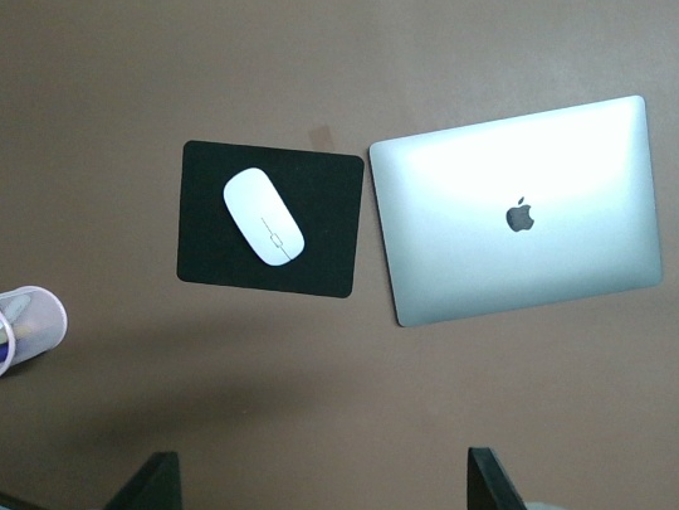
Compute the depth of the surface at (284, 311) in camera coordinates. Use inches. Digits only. 22.6
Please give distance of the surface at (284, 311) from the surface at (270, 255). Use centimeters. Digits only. 7.1
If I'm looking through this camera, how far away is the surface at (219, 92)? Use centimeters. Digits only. 55.7
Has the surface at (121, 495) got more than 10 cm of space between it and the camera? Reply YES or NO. YES
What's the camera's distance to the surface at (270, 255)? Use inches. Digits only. 21.7
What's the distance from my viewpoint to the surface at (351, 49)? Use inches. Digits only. 21.3
